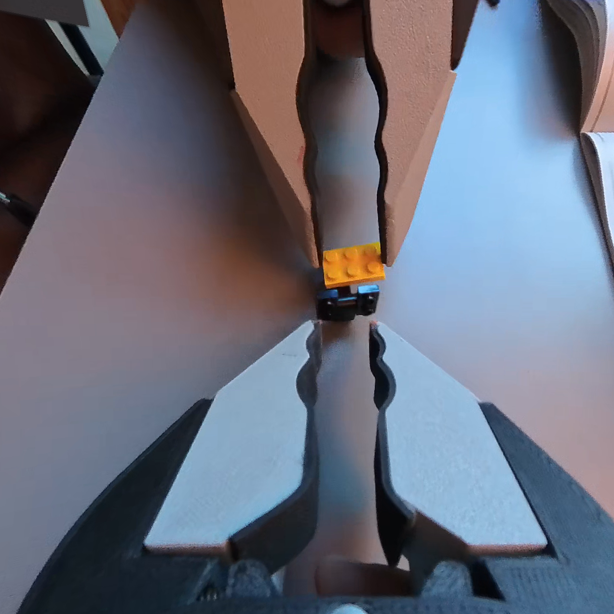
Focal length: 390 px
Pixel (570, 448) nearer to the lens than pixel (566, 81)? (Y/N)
Y
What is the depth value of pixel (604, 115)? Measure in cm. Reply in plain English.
Pixel (604, 115) sits about 19.7 cm away.
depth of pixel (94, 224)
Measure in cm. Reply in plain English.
About 19.2 cm from the camera.
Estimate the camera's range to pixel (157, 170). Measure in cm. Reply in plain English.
Approximately 20.3 cm.
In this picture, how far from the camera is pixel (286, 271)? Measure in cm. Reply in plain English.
It's roughly 17.8 cm from the lens.
